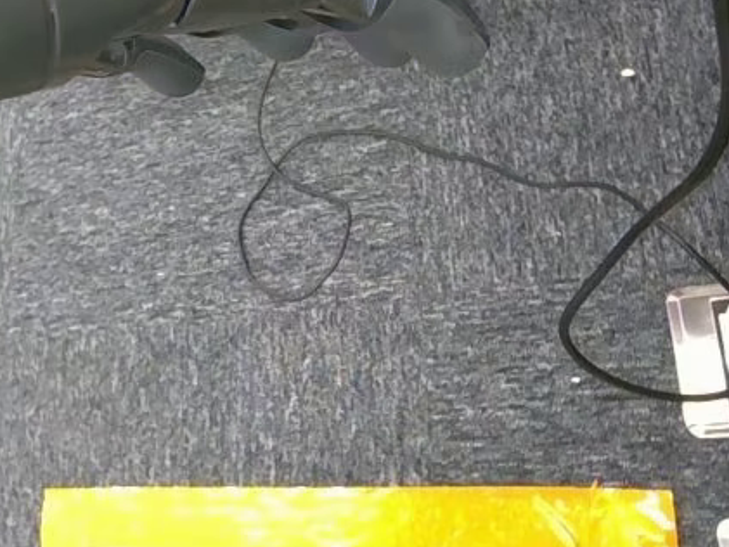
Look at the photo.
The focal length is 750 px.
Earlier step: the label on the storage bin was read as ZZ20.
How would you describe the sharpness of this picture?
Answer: Slightly soft and grainy
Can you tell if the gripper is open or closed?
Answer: It looks open, with its grey fingers spread apart and nothing clearly held between them.
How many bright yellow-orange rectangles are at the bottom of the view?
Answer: Just one
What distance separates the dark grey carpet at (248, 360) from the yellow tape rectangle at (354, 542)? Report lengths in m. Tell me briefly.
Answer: roughly 0.179 m
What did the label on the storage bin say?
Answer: The label on the storage bin said ZZ20.
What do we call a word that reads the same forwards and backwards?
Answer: A word that reads the same both ways is called a palindrome.
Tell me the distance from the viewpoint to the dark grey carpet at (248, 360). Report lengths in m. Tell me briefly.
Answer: Looks like 0.666 m.
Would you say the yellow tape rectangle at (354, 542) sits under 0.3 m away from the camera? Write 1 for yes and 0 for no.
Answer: 0
